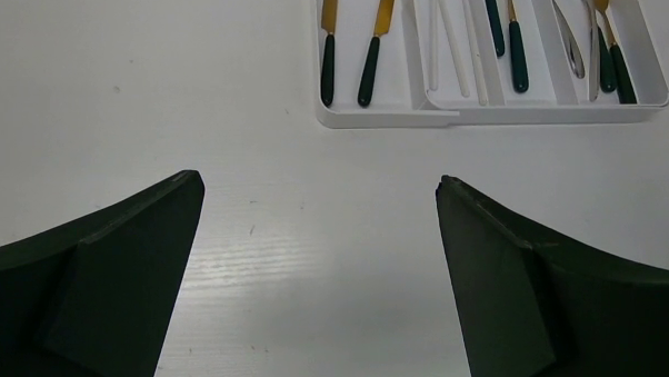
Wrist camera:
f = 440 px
**Question:** Fingertips to the knife near (385, 12), what's the distance?
**Answer:** 37.0 cm

